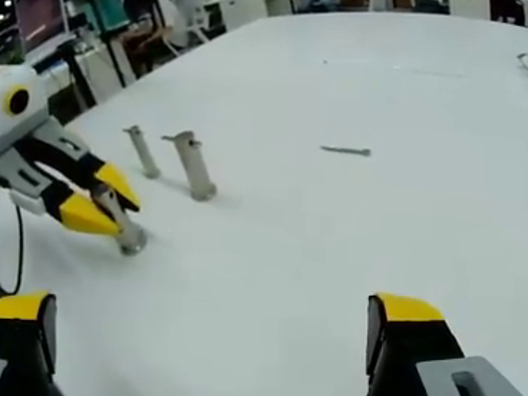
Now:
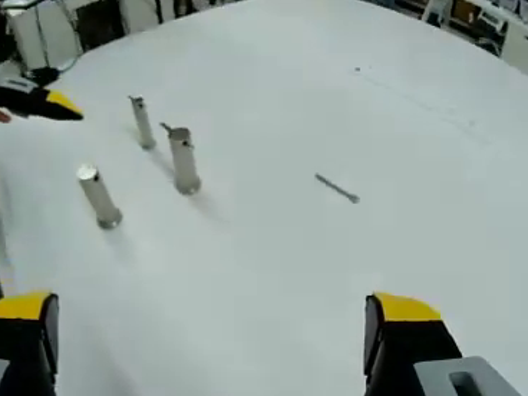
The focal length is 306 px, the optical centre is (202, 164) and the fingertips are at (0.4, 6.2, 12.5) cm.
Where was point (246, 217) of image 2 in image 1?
[268, 199]
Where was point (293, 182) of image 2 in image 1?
[302, 159]
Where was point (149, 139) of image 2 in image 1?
[153, 169]
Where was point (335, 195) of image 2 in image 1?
[345, 156]
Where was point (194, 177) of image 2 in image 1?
[208, 184]
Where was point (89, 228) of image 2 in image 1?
[114, 257]
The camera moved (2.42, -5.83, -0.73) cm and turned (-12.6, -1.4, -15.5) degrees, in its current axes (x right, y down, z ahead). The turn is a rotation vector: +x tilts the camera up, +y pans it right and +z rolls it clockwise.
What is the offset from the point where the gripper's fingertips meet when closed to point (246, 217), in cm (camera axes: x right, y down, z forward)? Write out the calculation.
Match in image 1: (268, 199)
Lens distortion: small
Without the rotation = (268, 199) rotated by (12.6, 1.4, 15.5) degrees = (273, 150)
Parallax in y = 150 − 217 = -67 px
Pixels from centre = 150 − 164 = -14 px
Depth = (focal length × move down − pixels from centre × move ahead) / parallax = (306 × (-5.83) − (-14) × (-0.73)) / (-67) = (-1783.98 − 10.22) / (-67) = -1794.2 / (-67) = 26.8 cm
Right of the camera = (x − centre x) × depth / focal length = (246 − 202) × 26.8 / 306 = 3.9 cm
Down from the camera = (y − centre y) × depth / focal length = (217 − 164) × 26.8 / 306 = 4.6 cm
From the fingertips = (right, down, depth) − fingertips = (3.9, 4.6, 26.8) − (0.4, 6.2, 12.5) = (3.5, -1.6, 14.3) cm
Would the fingertips close on that exact spot? no
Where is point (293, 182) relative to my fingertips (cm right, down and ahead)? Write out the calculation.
Match in image 1: (302, 159)
Lens distortion: small
Without the rotation = (302, 159) rotated by (12.6, 1.4, 15.5) degrees = (319, 120)
Parallax in y = 120 − 182 = -62 px
Pixels from centre = 120 − 164 = -44 px
Depth = (focal length × move down − pixels from centre × move ahead) / parallax = (306 × (-5.83) − (-44) × (-0.73)) / (-62) = (-1783.98 − 32.12) / (-62) = -1816.1 / (-62) = 29.3 cm
Right of the camera ≈ 9.0 cm
Down from the camera ≈ 1.8 cm
From the fingertips = (right, down, depth) − fingertips = (9.0, 1.8, 29.3) − (0.4, 6.2, 12.5) = (8.6, -4.4, 16.8) cm
Would the fingertips close on that exact spot? no
